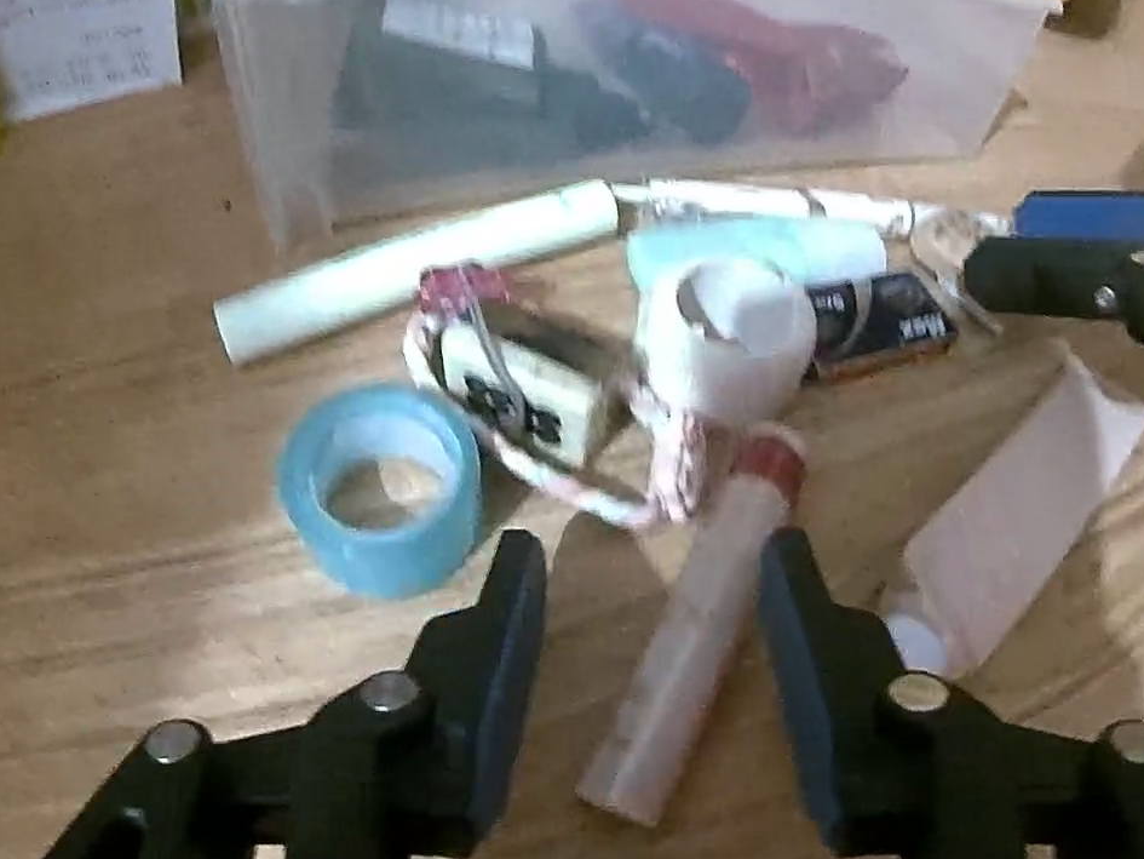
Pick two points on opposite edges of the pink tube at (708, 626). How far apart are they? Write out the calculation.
Actual size ≈ 1.4 cm
Opposite edges: (665, 609), (740, 639)
Size in the image = √((740 − 665)² + (639 − 609)²) = 81 px
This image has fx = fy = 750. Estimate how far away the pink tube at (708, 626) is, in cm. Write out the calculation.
Depth = focal length × actual size ÷ size in the image = 750 × 1.4 ÷ 81 = 13.0 cm
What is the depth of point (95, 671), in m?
0.109
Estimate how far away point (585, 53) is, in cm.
17.8
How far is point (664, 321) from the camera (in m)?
0.153
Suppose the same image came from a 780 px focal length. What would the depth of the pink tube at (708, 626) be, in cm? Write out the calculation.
Depth = focal length × actual size ÷ size in the image = 780 × 1.4 ÷ 81 = 13.5 cm
